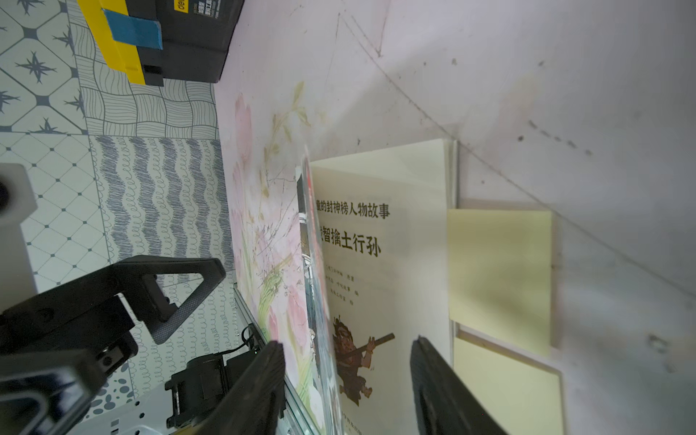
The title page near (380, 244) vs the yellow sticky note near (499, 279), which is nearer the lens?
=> The yellow sticky note.
